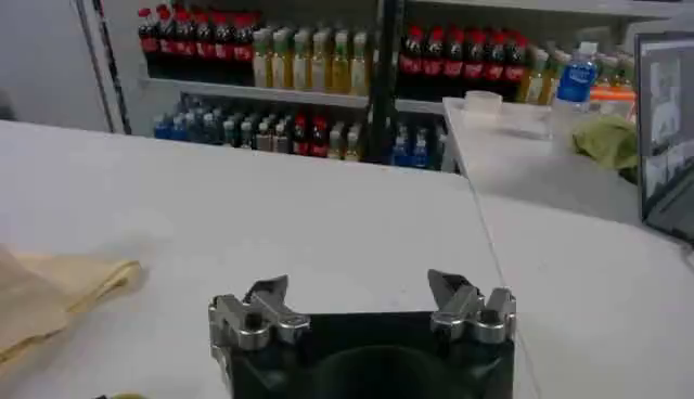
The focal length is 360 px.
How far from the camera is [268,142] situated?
141.7 cm

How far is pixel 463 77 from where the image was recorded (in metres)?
1.26

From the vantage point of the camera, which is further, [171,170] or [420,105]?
[420,105]

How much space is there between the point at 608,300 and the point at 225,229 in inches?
16.74

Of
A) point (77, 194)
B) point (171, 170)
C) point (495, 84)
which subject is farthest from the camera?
point (495, 84)

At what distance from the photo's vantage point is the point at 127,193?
0.49 m

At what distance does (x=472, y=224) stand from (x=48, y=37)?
2.50m

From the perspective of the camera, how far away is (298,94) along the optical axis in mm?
1306

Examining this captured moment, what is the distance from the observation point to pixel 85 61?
196.5 cm

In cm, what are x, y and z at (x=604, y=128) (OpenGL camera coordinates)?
(52.0, 16.0, -72.9)

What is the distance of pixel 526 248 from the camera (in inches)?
17.11

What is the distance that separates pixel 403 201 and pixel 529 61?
1.02 meters

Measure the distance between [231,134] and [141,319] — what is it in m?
1.23

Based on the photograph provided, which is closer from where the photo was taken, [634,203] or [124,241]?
[124,241]

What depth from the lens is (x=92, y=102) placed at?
2.07 metres

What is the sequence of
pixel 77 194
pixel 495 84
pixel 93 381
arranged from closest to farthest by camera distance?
pixel 93 381
pixel 77 194
pixel 495 84

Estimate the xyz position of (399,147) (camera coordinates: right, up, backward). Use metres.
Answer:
(0.183, 0.222, -1.363)

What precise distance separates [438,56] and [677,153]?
81.8cm

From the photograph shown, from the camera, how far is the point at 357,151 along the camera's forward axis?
1.42 meters

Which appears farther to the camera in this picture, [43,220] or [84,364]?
[43,220]

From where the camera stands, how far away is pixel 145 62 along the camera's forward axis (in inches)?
53.95

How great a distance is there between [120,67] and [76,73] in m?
0.28

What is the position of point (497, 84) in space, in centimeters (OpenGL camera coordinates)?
(51.7, 43.4, -126.6)
